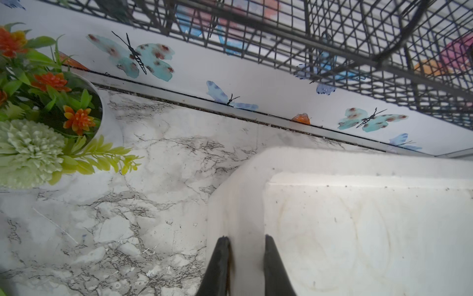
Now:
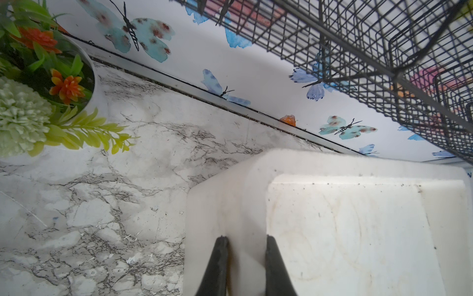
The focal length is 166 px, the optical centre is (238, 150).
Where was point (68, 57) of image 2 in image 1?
[80, 92]
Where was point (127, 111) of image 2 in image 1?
[140, 131]
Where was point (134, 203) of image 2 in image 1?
[150, 218]
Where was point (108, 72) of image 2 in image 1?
[122, 98]
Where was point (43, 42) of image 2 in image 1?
[54, 84]
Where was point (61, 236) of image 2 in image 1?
[90, 252]
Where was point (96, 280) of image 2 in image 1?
[120, 292]
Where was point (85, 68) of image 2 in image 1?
[94, 100]
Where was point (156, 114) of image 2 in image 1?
[165, 130]
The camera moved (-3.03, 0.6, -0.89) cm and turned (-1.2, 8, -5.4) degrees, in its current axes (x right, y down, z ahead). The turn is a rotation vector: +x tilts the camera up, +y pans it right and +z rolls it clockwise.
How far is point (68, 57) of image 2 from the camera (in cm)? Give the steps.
Same point in image 1: (80, 92)
Lens distortion: small, but non-square pixels can throw off triangulation
Depth by eye ≈ 18.5 cm
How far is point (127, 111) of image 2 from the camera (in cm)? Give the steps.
Same point in image 1: (140, 131)
Lens distortion: small
Without the rotation = (140, 131) rotated by (1.2, -8, 5.4) degrees = (108, 114)
Disparity in x = 108 - 127 = -19 px
Pixels from centre = 108 - 238 = -130 px
Depth = (focal length · move right - pixels from centre · move ahead) / disparity = (166 · (-3.03) - (-130) · (-0.89)) / (-19) = (-502.98 - 115.7) / (-19) = -618.68 / (-19) = 32.6 cm
